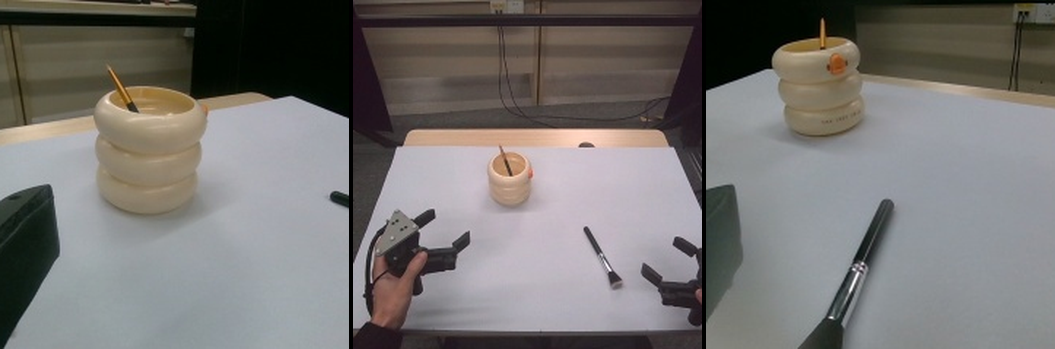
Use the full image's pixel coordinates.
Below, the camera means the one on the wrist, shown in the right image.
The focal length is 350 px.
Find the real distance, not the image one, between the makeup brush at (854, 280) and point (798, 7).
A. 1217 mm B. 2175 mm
A. 1217 mm
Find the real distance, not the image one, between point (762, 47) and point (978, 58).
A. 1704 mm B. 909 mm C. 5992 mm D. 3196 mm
B. 909 mm
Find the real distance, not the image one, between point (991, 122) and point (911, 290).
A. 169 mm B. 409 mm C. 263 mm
C. 263 mm
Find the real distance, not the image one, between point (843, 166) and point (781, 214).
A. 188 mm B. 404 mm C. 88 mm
C. 88 mm
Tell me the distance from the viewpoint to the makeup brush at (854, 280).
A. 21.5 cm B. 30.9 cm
A. 21.5 cm
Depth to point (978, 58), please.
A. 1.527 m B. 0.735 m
A. 1.527 m
